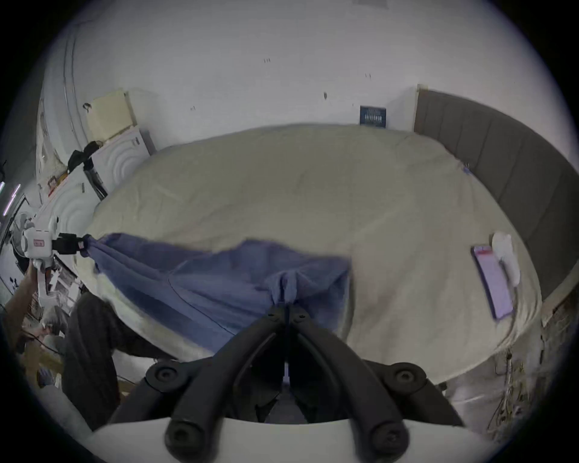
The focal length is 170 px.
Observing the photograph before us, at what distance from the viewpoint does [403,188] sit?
34.2 centimetres

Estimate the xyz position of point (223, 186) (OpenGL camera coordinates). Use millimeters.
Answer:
(-182, 126, -441)

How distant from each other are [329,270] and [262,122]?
1146 millimetres

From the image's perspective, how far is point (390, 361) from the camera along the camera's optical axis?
14.5 cm

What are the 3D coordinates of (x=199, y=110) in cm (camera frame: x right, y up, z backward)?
(-68.0, 91.8, -96.6)

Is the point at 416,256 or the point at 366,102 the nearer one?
the point at 416,256

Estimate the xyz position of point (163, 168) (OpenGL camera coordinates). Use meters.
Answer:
(-0.644, 0.325, -0.688)

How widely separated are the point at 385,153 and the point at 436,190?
22.8 centimetres

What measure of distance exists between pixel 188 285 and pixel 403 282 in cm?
30.3

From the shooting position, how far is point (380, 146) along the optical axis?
53.4 cm

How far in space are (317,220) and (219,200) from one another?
241 millimetres

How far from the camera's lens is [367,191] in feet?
1.16

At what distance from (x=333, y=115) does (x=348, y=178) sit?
81.2 centimetres

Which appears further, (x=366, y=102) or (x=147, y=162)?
(x=147, y=162)

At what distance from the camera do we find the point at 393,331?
0.555 feet

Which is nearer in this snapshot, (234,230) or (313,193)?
(234,230)

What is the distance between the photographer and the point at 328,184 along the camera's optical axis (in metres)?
0.39

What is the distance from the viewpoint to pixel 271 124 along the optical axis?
1013mm

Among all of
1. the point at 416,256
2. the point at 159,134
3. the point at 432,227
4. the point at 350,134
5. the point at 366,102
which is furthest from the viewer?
the point at 159,134

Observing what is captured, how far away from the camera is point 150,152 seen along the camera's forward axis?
49.32 inches

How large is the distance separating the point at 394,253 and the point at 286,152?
0.48m

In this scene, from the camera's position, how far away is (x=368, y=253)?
0.25 m

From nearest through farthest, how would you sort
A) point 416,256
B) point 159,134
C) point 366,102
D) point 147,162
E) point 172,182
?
1. point 416,256
2. point 172,182
3. point 366,102
4. point 147,162
5. point 159,134
